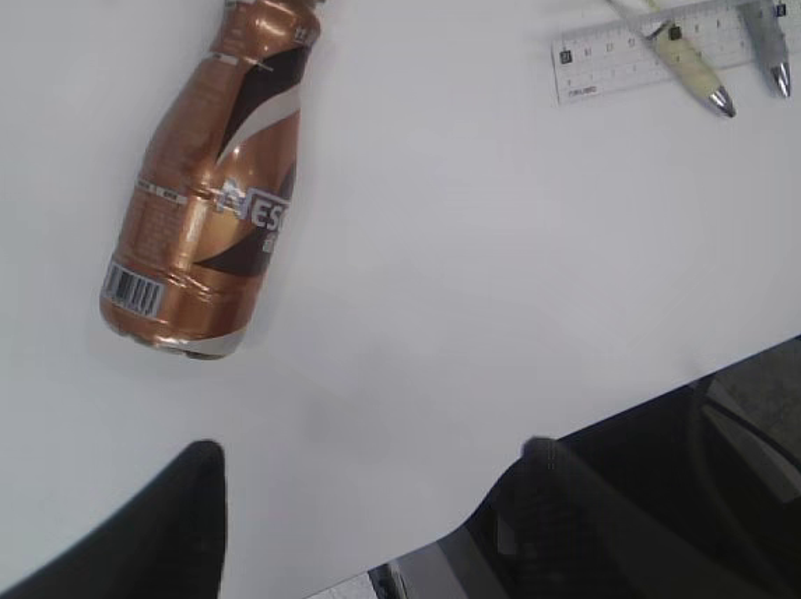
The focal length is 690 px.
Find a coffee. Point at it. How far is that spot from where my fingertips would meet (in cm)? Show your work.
Where the fingertips would meet: at (372, 489), depth: about 12.0 cm
Coffee: at (211, 205), depth: about 24.7 cm
Forward = object depth - fingertip depth = 24.7 - 12.0 = 12.7 cm
Right of the fingertips: about -5.5 cm
Down from the fingertips: about -6.9 cm
Straight-line distance = sqrt(forward^2 + right^2 + down^2) = sqrt(12.7^2 + (-5.5)^2 + (-6.9)^2) = 15.5 cm
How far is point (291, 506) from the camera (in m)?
0.33
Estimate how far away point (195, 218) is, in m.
0.25
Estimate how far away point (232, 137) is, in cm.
24.6
